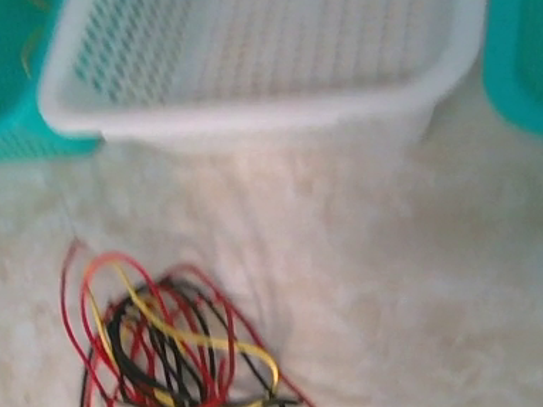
farther one between the spot at (101, 315) and the spot at (455, 14): spot at (101, 315)
the spot at (257, 155) farther than the spot at (518, 326) by (centimeters): 11.0
est. distance the spot at (101, 315) to the spot at (257, 155) (centimeters): 16.3
estimated 3D distance, the spot at (518, 326) to the spot at (536, 297) (centimeters): 1.9
